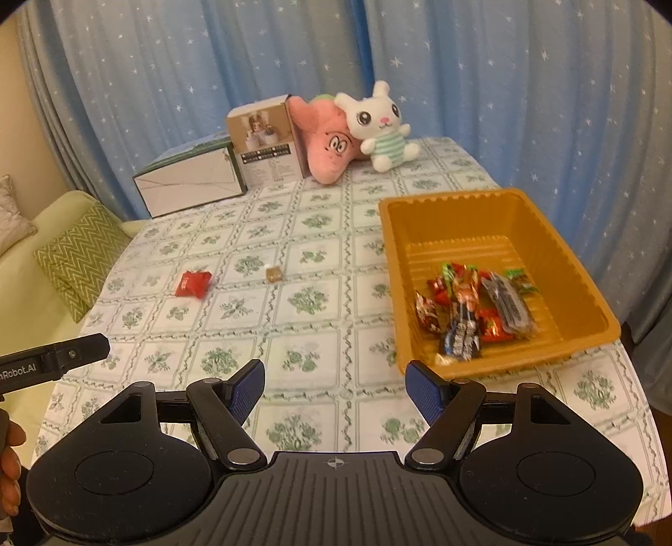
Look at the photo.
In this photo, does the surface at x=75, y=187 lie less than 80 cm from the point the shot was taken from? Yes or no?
No.
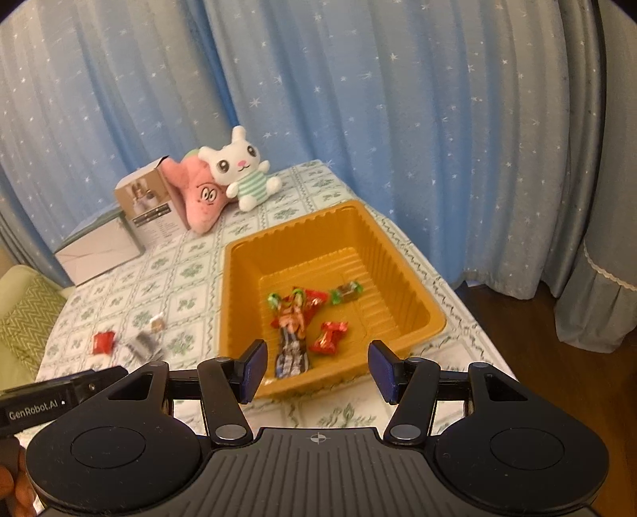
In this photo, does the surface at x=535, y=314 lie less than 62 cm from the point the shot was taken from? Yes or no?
No.
